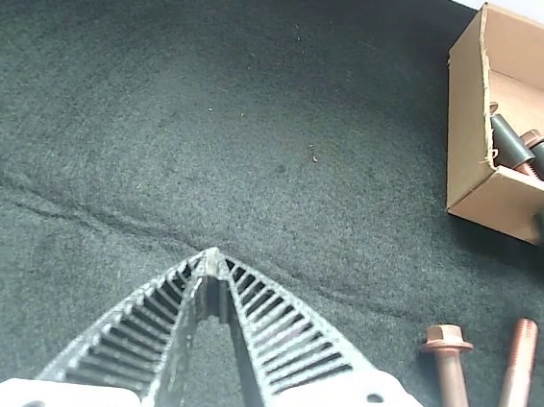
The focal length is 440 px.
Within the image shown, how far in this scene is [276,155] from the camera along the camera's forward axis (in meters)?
0.222

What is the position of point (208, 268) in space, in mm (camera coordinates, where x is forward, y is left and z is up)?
(124, 18, -18)

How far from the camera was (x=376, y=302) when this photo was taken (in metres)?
0.194

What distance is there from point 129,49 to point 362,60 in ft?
0.478

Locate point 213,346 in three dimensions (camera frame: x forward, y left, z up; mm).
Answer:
(163, 22, -53)

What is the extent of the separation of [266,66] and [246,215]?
10.3 cm

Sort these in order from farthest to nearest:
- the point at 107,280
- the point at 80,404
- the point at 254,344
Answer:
the point at 107,280 > the point at 254,344 > the point at 80,404

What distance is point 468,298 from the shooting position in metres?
0.210

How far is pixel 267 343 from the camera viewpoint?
0.311ft

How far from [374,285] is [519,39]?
0.219 meters

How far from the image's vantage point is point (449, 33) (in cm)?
33.3

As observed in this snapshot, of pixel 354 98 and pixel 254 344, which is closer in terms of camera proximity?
pixel 254 344

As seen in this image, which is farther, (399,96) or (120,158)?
(399,96)

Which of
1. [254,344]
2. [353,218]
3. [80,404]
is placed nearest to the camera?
[80,404]

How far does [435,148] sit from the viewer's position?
0.259 meters

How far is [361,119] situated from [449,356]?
0.134 meters

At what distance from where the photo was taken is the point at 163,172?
19.7cm

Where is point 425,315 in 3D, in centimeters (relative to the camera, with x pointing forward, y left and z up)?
(19.8, -6.7, -4.9)

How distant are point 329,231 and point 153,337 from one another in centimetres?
12.5

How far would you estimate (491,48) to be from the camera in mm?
310

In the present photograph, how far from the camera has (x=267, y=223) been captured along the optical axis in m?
0.199

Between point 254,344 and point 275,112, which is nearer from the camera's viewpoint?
point 254,344

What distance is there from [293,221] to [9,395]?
144 millimetres
